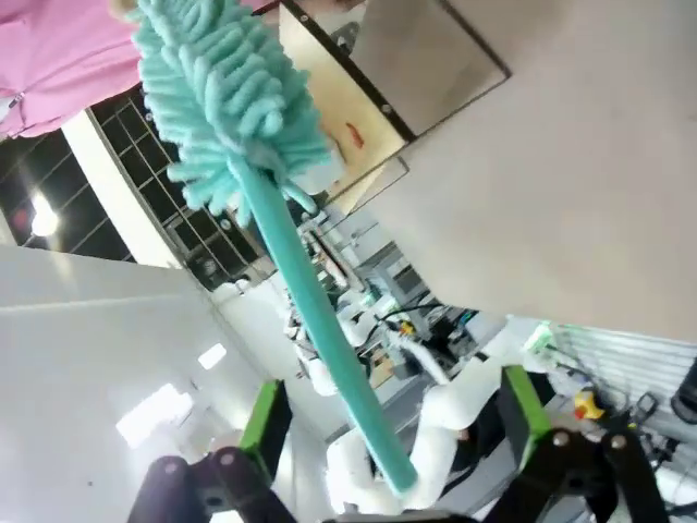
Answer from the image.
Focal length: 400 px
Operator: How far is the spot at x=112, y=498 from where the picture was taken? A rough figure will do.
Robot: roughly 63 inches
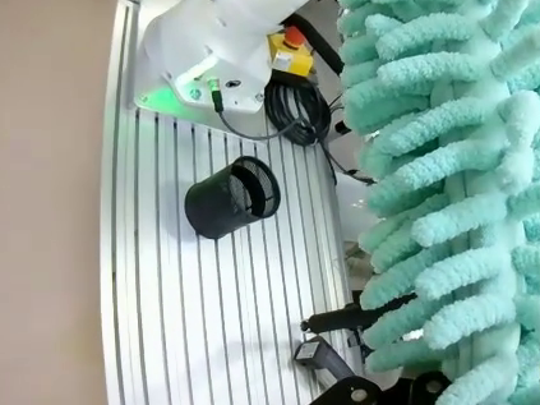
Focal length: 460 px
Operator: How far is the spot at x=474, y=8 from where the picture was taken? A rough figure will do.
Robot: roughly 4 inches
